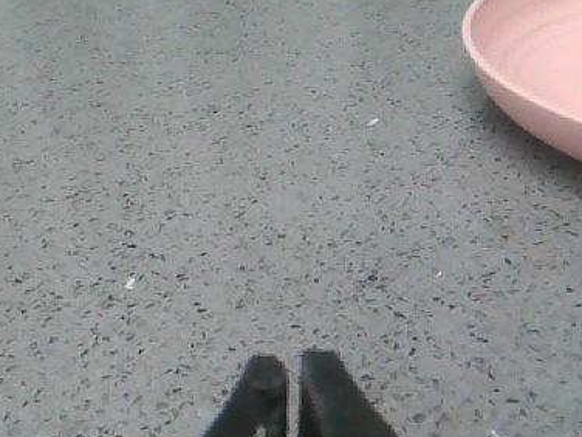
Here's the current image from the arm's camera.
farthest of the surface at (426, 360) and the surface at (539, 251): surface at (539, 251)
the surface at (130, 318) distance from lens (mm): 208
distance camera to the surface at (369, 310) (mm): 205
